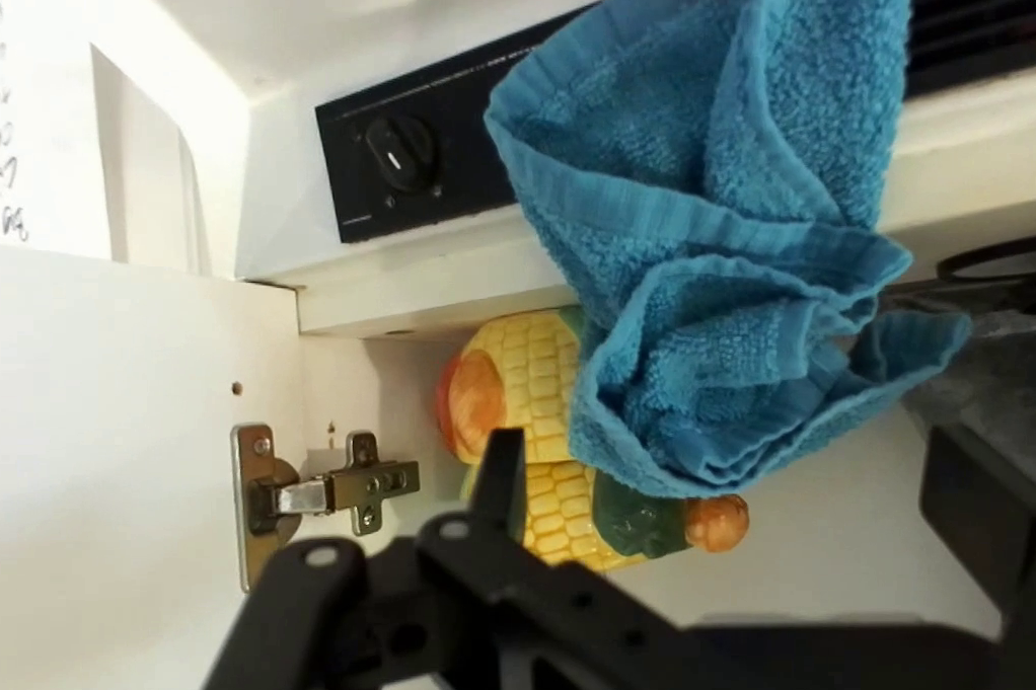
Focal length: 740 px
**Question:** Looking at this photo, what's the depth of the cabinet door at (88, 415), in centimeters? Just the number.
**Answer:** 24.3

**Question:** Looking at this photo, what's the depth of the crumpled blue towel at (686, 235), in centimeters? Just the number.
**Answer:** 20.4

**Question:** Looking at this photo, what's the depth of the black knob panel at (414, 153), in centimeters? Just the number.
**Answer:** 25.4

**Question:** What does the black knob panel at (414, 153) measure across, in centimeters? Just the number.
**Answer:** 2.1

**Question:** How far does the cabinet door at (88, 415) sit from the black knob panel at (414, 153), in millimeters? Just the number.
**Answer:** 137

